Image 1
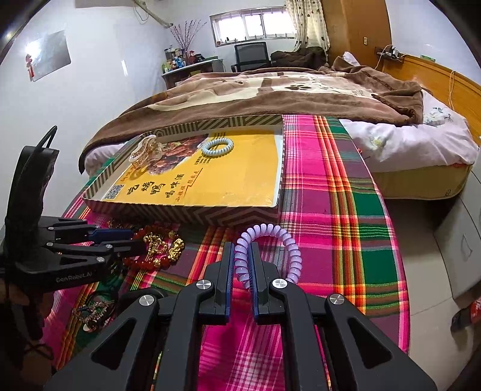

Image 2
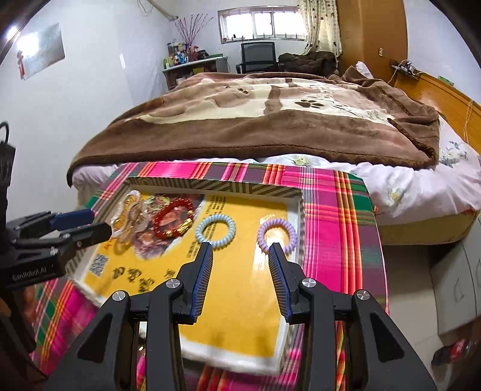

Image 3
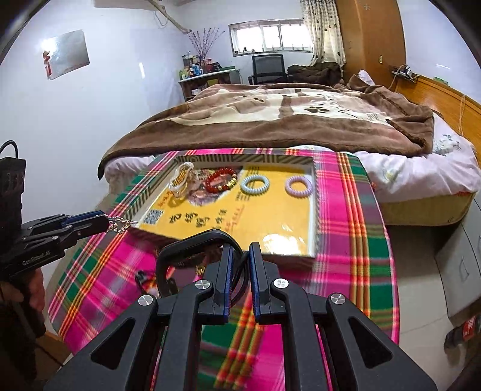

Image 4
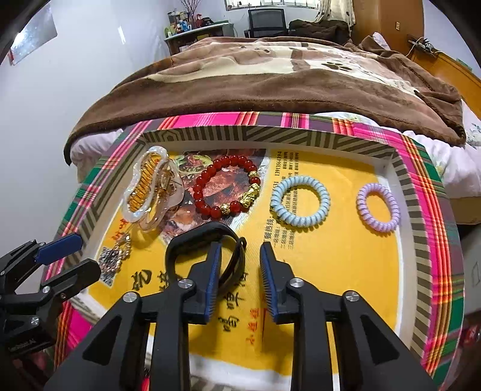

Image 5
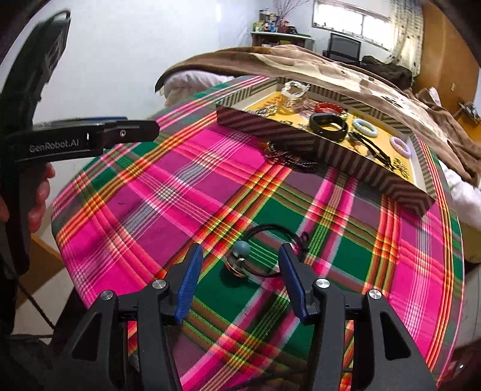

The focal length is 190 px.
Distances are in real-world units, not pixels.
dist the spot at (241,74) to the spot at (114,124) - 59.5 centimeters
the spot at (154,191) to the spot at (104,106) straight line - 124.2 centimeters
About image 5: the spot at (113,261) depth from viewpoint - 13.1 centimeters
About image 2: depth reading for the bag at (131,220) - 24.3 centimeters
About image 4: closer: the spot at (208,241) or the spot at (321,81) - the spot at (208,241)
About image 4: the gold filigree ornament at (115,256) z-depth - 15.7 centimeters
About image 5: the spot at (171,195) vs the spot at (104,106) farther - the spot at (104,106)
